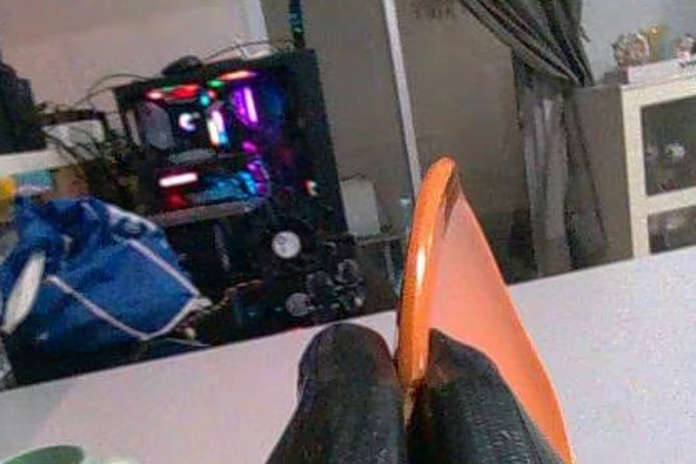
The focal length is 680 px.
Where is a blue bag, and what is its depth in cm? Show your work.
Position in the image: (92, 281)
Endpoints: (99, 200), (102, 348)
Size in the image = √((102 - 99)² + (348 - 200)²) = 148 px
Real size ≈ 22.4 cm
Depth = focal length · real size / size in the image = 680 · 22.4 / 148 = 102.9 cm
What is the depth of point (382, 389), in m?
0.075
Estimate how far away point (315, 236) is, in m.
1.198
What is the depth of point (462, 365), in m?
0.081
